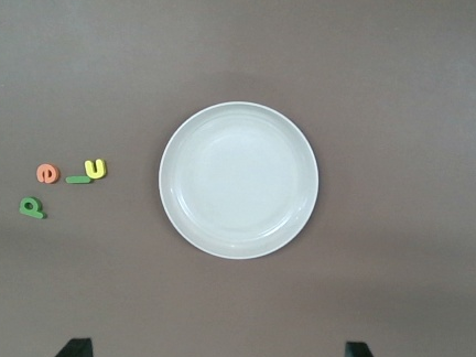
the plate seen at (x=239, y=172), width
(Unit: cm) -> ~19.9 cm
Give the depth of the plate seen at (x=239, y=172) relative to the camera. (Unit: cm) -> ~55.3 cm
